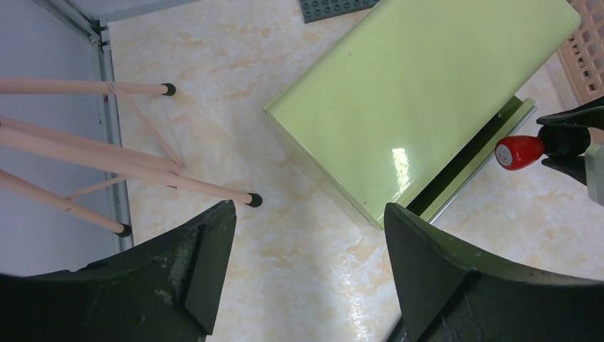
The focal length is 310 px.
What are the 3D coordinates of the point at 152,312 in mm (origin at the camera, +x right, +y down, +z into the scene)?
(-37, 34, 74)

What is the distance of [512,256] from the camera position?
0.421 metres

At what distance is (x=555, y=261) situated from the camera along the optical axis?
417 millimetres

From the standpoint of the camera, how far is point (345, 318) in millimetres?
420

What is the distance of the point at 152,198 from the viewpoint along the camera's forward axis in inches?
18.26

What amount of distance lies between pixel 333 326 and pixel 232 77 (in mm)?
401

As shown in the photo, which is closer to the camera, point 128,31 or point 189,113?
point 189,113

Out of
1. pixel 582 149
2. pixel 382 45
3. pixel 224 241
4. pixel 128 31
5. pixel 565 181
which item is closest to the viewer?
pixel 224 241

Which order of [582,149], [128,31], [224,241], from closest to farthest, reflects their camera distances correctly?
1. [224,241]
2. [582,149]
3. [128,31]

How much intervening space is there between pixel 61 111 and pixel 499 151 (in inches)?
23.64

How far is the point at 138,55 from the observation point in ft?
1.668

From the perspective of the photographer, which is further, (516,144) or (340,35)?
(340,35)

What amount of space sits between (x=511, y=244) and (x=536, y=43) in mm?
271

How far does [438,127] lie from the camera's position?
27.3 cm

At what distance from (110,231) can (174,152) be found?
165mm

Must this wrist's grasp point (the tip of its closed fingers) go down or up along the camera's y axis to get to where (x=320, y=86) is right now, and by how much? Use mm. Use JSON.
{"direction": "up", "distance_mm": 93}

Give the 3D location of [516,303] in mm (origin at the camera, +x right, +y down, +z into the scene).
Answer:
(37, 23, 54)

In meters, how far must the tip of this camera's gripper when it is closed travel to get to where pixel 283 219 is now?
0.305

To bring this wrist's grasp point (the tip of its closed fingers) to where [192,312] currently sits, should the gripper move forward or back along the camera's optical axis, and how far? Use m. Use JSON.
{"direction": "back", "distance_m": 0.052}

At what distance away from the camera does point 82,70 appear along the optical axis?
1.724ft

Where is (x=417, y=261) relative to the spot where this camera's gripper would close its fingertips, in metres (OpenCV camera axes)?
(0.037, 0.011, -0.048)

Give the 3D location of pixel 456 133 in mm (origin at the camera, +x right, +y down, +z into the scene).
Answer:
(134, -34, 275)

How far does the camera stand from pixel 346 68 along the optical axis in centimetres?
27.1

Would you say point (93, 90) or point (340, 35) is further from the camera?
point (340, 35)

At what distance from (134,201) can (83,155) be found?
0.815ft

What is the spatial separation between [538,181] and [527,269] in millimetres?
459

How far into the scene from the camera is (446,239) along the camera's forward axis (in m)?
0.097
